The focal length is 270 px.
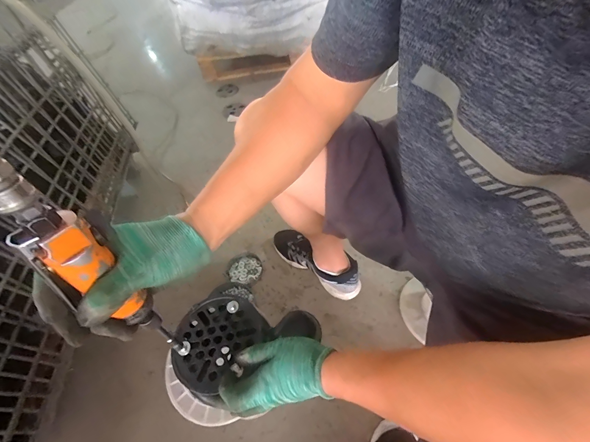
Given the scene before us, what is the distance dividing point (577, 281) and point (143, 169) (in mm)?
1196

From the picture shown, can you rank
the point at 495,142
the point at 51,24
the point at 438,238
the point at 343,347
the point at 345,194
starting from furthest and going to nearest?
the point at 51,24
the point at 343,347
the point at 345,194
the point at 438,238
the point at 495,142

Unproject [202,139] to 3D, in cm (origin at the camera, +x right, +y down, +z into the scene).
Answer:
(-41.6, -36.8, 122.0)

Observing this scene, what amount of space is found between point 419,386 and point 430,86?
0.264 meters

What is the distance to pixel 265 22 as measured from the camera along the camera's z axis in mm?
1170

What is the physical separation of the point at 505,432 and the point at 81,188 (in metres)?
0.862

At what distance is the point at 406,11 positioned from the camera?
214 millimetres

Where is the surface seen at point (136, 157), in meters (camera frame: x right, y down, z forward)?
(-0.618, -0.247, 1.055)

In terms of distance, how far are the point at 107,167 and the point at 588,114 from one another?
1025mm

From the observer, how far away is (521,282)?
20.5 cm

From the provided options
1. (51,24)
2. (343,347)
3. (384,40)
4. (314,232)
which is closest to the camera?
(384,40)

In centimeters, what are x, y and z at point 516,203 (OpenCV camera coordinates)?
(17.5, -1.4, 21.4)

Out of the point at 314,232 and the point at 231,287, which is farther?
the point at 231,287

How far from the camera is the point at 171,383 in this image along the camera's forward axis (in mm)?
454

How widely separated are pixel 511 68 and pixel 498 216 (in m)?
0.114

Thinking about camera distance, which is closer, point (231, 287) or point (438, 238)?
point (438, 238)

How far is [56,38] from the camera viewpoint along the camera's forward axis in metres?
0.765

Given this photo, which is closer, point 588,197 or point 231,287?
point 588,197

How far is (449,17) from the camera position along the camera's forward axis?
0.209m

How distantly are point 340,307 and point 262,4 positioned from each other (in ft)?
3.920

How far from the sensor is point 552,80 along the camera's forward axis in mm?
168

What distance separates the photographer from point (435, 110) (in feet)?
0.833

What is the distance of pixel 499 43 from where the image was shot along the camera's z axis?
7.01 inches
